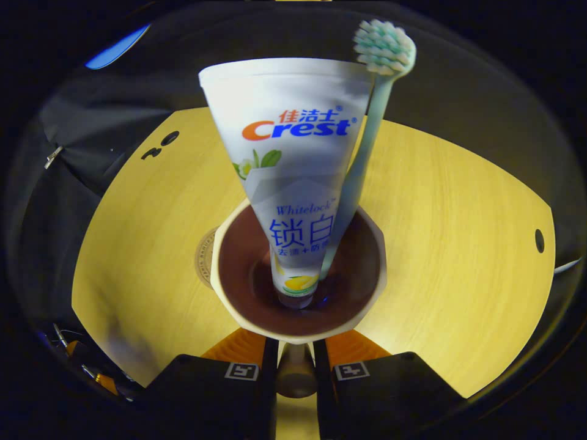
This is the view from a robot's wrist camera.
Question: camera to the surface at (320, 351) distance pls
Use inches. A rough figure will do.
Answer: 3 inches

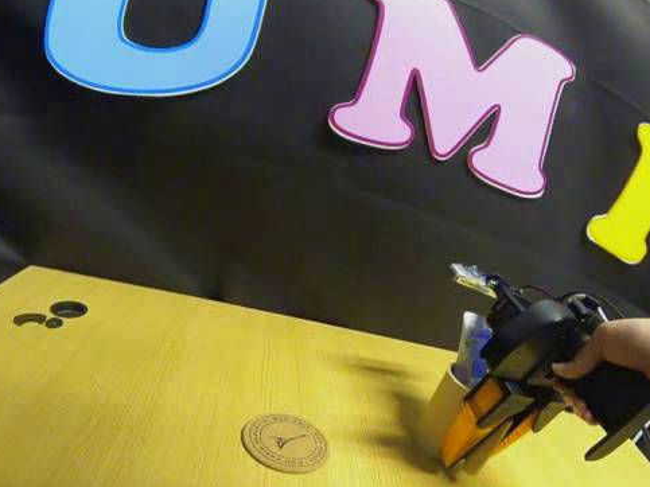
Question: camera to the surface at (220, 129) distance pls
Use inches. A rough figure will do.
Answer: 21 inches

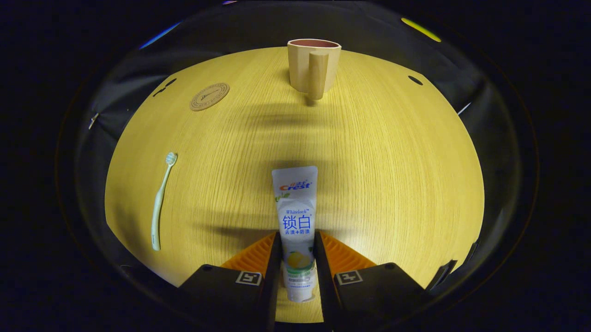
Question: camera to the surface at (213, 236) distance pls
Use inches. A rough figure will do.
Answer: 5 inches

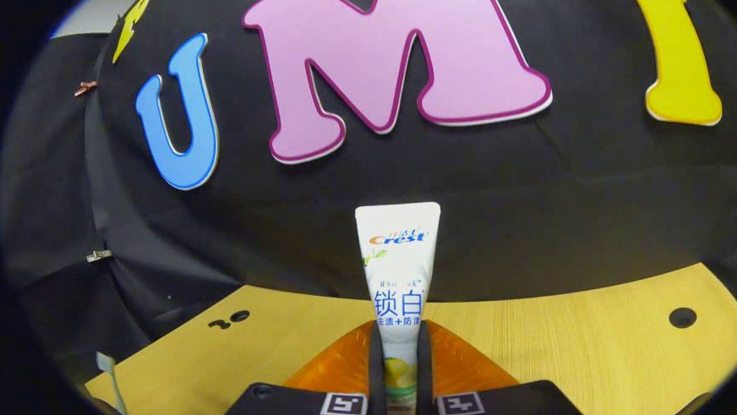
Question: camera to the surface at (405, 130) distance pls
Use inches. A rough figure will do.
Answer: 12 inches

